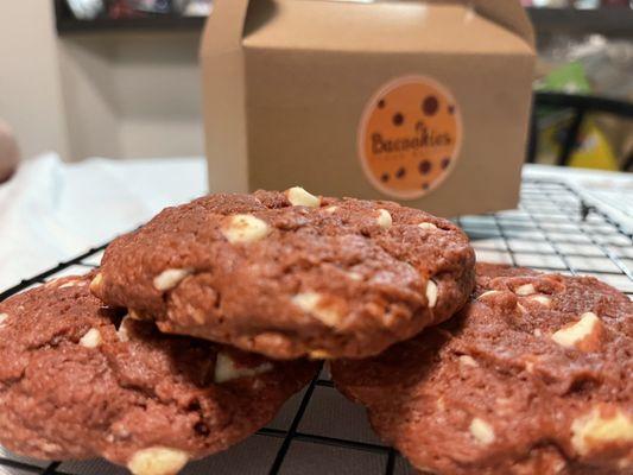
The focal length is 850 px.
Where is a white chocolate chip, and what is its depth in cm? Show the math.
Location: (234, 371)
Edges: (215, 368), (270, 369)
Apparent size = √((270 − 215)² + (369 − 368)²) = 55 px
Physical size ≈ 1.3 cm
Depth = focal length × physical size / apparent size = 850 × 1.3 / 55 = 20.1 cm
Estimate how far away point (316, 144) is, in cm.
29.5
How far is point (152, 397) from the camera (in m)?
0.199
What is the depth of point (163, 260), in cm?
19.6
